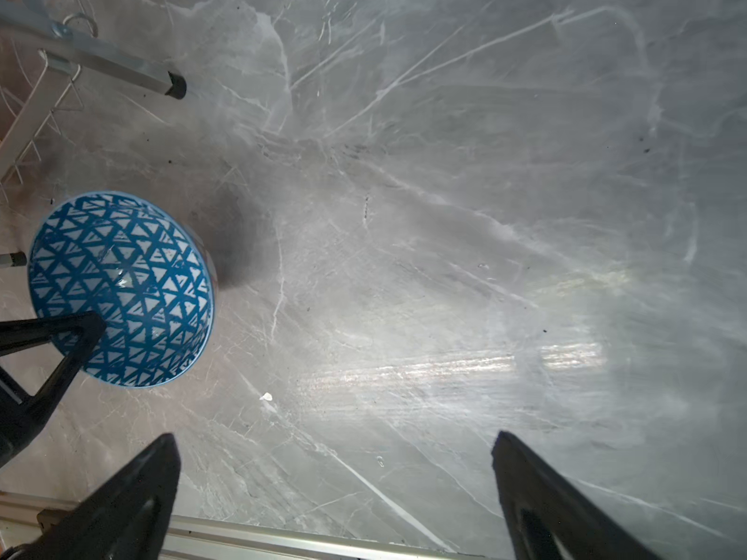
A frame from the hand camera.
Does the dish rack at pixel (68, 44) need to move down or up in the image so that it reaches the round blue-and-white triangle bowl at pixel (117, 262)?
down
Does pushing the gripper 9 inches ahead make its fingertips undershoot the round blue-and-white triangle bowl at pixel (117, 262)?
no
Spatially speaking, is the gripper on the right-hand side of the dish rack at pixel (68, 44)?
yes
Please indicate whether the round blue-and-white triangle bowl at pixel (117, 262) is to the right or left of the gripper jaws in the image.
left
